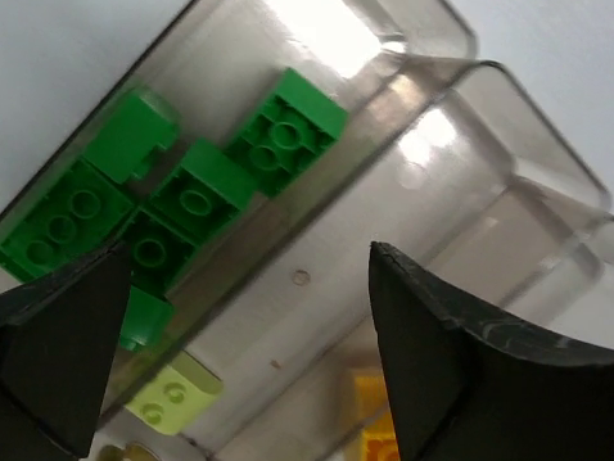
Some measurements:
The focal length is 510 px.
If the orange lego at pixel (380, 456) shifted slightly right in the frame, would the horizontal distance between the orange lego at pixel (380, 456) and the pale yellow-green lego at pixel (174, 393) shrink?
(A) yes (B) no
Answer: B
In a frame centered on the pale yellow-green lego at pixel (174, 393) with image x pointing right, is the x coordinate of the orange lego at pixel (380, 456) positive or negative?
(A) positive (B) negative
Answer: A
